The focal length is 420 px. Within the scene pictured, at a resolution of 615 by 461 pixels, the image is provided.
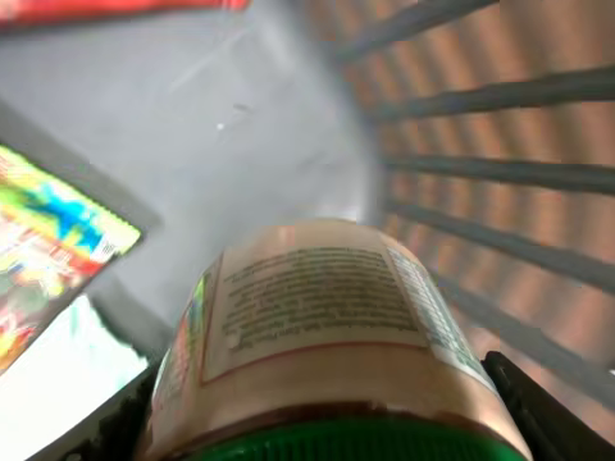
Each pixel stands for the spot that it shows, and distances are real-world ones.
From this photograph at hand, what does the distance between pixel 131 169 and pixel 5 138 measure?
0.166 feet

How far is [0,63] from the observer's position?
0.18 meters

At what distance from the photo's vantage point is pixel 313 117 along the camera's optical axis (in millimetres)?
228

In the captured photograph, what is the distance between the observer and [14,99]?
0.19 m

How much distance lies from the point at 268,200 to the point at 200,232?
0.131 ft

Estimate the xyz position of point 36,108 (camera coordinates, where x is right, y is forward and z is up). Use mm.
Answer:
(-119, 191, 54)

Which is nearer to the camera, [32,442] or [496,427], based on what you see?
[496,427]

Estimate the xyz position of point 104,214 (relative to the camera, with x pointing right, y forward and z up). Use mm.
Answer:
(-95, 202, 8)

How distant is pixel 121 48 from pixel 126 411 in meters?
0.18

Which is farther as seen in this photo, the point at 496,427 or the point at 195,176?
the point at 195,176

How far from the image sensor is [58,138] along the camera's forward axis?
0.643 feet

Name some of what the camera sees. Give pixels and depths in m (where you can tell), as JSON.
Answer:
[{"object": "jar", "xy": [309, 307]}, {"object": "colourful packet", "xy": [3, 282], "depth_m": 0.188}]

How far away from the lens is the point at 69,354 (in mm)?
205

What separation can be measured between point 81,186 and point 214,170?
62 mm

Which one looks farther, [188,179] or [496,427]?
[188,179]

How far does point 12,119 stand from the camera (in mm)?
189

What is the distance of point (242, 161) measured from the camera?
0.734 ft

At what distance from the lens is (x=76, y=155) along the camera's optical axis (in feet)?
0.66
